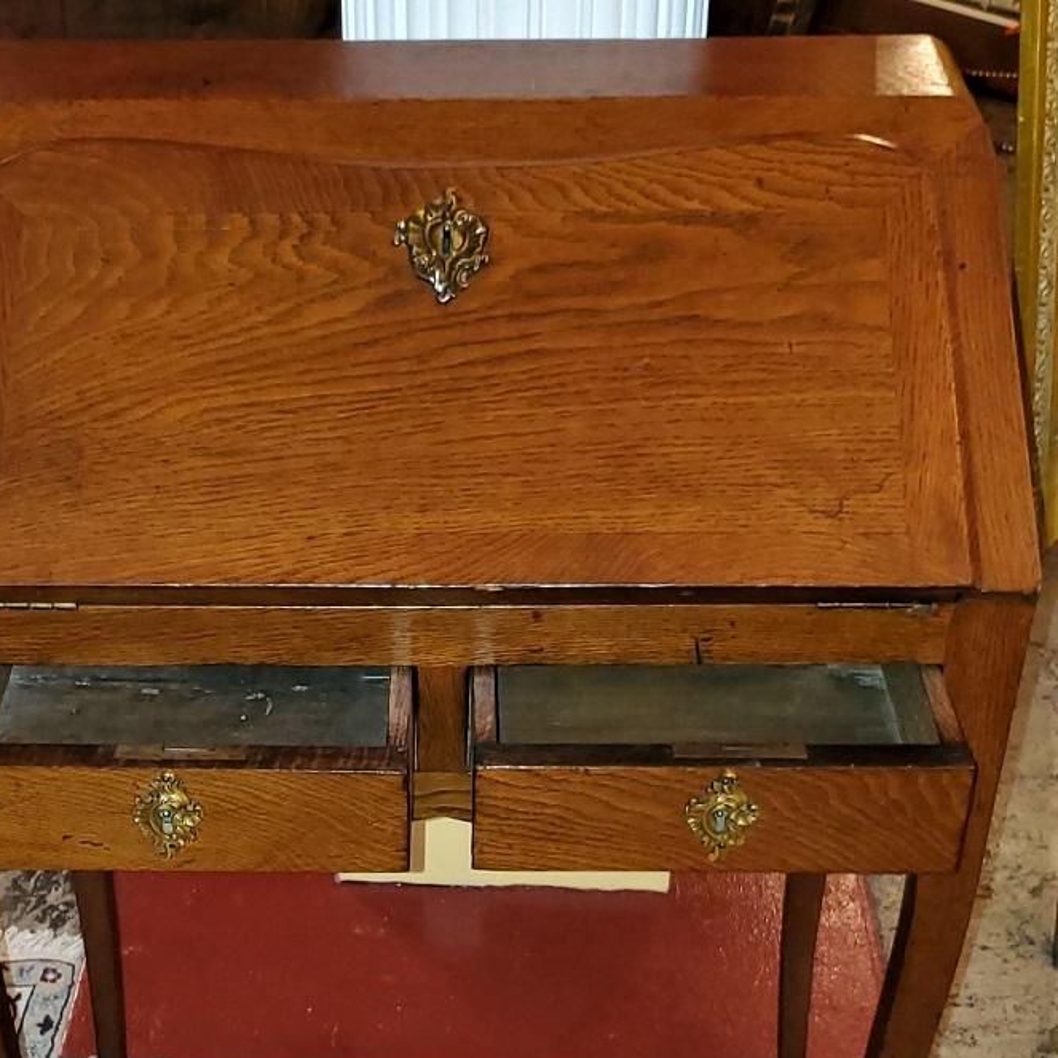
depth of the dark wood furniture leg @ column 916, row 985
A) 1.67 metres
B) 3.47 metres
A) 1.67 metres

Relative to the camera, is the red painted panel @ column 484, row 982 nearer than the slant front desk lid?
A) Yes
B) No
B) No

Depth estimate for the drawer lock plate @ column 444, row 244, please.
A) 0.74 metres
B) 1.60 metres
B) 1.60 metres

Work out how far pixel column 244, row 80 is from the camera's viewpoint.
A) 1.65 metres
B) 0.93 metres
A) 1.65 metres

3 metres — is pixel column 543, row 77 closer than that to the camera?
A) Yes
B) No
A) Yes

Range to pixel column 779, row 256?
A) 1.61 metres
B) 0.77 metres
A) 1.61 metres

How far is pixel column 884, row 289 from me, looking through this camera?
A) 0.72 metres
B) 1.61 metres
C) 2.40 metres
D) 1.07 metres
B) 1.61 metres

